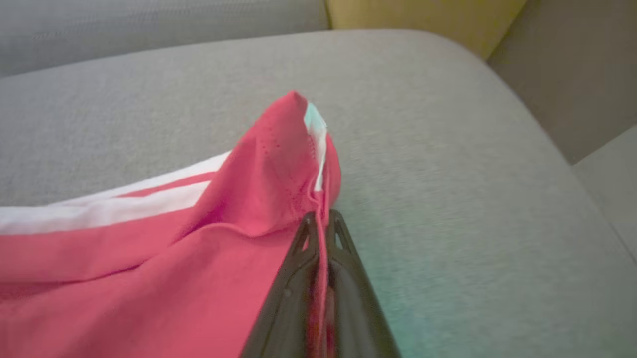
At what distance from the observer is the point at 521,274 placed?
0.152 m

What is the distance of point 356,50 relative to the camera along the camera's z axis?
0.250 m

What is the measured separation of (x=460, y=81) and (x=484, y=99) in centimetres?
2.9

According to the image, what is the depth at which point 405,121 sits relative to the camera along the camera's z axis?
0.202 meters

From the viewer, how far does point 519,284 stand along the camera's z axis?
5.86 inches

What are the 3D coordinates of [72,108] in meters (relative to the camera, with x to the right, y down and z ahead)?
(-0.206, -0.076, 0.196)

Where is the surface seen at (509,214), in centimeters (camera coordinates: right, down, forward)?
(13.5, 1.1, 17.0)

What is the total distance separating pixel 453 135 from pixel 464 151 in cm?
1.7

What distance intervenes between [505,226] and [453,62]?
185mm

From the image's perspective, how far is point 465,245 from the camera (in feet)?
0.515

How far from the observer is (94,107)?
196 millimetres

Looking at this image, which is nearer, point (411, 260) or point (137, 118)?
point (411, 260)

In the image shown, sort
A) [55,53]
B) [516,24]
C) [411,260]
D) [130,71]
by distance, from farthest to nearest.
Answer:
1. [516,24]
2. [55,53]
3. [130,71]
4. [411,260]

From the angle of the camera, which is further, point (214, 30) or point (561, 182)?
point (214, 30)

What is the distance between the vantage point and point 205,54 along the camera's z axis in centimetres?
23.9

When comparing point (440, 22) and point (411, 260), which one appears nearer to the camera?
point (411, 260)

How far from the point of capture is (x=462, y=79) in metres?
0.239

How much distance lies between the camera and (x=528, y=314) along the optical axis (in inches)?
5.57

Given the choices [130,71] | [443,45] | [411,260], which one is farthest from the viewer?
[443,45]

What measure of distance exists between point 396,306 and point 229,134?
164mm

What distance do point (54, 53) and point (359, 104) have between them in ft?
1.563

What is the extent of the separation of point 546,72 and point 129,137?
23.92 inches

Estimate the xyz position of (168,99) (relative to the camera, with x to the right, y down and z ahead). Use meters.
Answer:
(-0.126, -0.084, 0.203)
